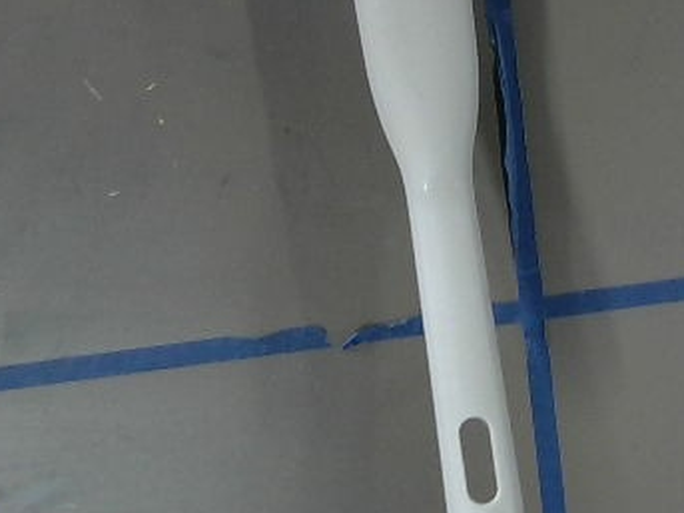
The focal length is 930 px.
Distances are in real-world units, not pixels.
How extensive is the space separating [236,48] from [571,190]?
0.140 m

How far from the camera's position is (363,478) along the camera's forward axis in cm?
38.1

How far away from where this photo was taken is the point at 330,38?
0.356m

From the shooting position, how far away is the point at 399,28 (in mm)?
299

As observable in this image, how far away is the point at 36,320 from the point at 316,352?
109mm

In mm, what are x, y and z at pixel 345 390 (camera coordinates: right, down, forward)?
(2, 54, 376)

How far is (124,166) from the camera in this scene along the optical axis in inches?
14.48

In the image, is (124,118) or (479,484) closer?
(479,484)

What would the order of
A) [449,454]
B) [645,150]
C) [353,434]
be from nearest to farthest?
1. [449,454]
2. [645,150]
3. [353,434]

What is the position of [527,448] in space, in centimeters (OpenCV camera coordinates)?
(7.6, 7.9, 37.6)

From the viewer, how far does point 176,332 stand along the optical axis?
37.6cm

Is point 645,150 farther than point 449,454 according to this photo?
Yes

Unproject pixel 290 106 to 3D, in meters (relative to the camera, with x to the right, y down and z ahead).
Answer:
(-0.019, -0.057, 0.361)

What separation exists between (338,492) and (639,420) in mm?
128

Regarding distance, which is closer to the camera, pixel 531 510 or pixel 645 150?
pixel 645 150

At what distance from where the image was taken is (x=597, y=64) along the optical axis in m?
0.352

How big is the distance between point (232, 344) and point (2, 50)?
138 millimetres

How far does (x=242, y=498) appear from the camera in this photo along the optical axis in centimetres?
38.5

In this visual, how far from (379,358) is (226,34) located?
138mm

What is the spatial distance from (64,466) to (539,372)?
0.639ft

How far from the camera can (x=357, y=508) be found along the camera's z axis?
38.3 cm

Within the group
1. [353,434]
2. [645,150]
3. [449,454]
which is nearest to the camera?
[449,454]

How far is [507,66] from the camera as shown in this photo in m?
0.353
